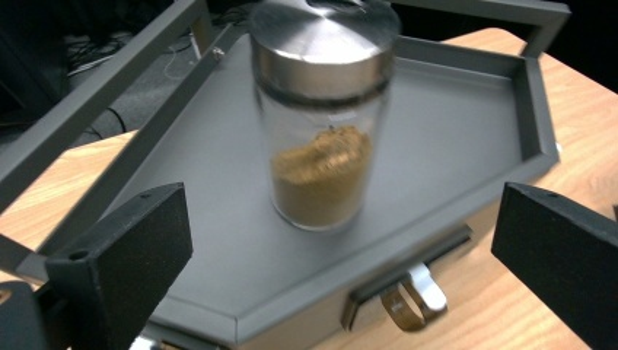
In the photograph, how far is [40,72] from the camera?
1.425 m

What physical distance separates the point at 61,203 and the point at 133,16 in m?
2.374

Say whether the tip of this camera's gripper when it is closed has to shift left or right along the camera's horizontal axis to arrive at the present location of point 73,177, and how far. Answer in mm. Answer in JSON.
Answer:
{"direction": "left", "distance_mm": 325}

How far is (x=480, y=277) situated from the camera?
0.851ft

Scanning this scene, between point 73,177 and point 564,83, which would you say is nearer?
point 73,177

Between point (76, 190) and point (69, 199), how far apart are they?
0.014 metres

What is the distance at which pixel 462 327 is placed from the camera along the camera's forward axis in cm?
23.5

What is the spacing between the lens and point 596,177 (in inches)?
13.70

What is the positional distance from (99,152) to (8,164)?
30.7cm

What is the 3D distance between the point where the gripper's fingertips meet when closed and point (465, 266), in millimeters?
208

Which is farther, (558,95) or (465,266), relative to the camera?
(558,95)

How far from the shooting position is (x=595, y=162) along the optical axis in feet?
1.184

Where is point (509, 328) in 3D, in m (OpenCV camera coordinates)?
(0.148, 0.113, 0.231)

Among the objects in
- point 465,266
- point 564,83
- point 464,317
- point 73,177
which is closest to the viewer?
point 464,317

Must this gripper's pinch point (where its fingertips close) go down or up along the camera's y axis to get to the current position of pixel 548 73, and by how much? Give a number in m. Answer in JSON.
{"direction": "up", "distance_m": 0.161}

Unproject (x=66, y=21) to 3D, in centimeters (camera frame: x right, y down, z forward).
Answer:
(-151.4, -96.1, 195.7)

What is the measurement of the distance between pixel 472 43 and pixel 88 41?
2.408 m

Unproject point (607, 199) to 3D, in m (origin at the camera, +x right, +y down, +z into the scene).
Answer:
(0.312, 0.025, 0.329)

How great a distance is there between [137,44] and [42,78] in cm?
163.6

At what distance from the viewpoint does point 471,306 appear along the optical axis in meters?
0.244

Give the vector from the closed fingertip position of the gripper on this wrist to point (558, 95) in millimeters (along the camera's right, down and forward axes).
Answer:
(341, -119, 327)

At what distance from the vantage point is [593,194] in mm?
333

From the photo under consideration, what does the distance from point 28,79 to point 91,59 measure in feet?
2.216

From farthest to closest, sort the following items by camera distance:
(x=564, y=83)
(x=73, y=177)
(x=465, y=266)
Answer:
(x=564, y=83)
(x=73, y=177)
(x=465, y=266)

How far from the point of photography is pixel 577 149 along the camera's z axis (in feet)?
1.228

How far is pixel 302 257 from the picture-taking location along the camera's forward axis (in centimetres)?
19.0
